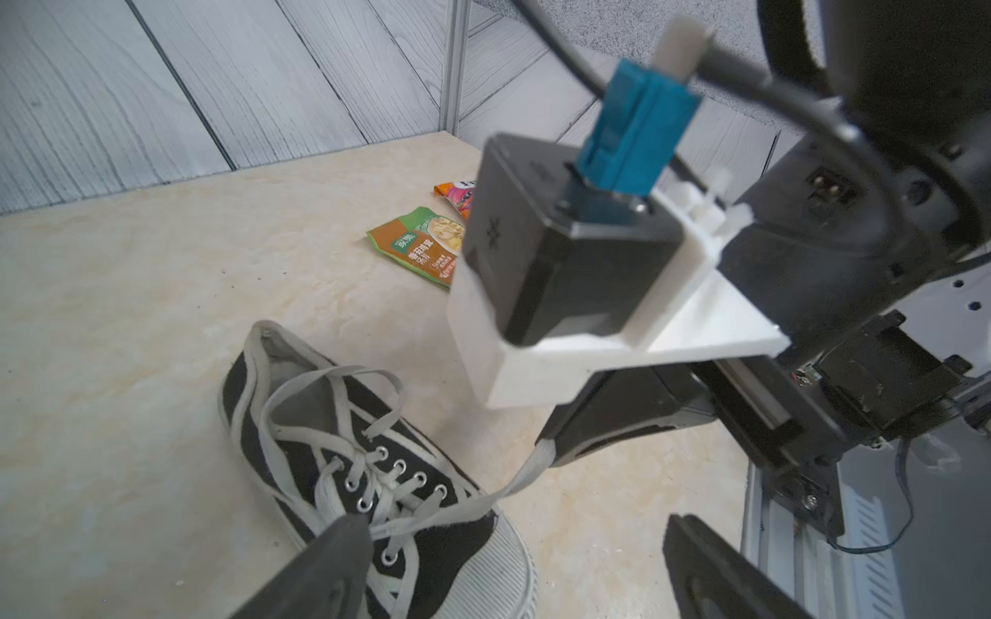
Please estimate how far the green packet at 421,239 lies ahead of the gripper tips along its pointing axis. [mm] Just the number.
360
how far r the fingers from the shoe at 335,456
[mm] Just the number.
132
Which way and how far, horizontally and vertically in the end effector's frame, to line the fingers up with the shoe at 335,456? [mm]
93 to the left, 55 down
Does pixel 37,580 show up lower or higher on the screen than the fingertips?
lower
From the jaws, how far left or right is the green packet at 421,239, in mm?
105 to the left
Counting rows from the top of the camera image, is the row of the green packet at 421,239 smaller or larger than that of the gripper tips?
smaller
